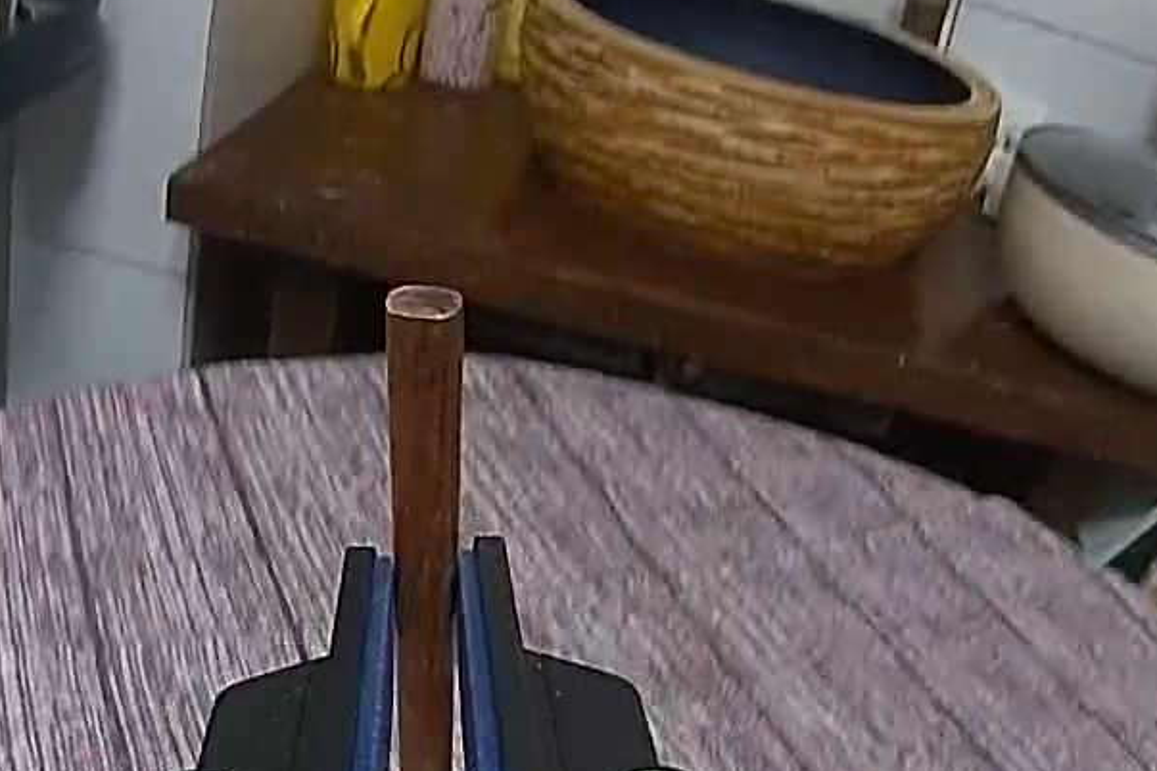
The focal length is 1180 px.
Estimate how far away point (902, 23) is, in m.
1.01
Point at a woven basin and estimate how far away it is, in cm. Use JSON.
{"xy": [755, 125], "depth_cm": 73.5}
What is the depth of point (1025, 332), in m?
0.80
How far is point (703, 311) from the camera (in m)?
0.75
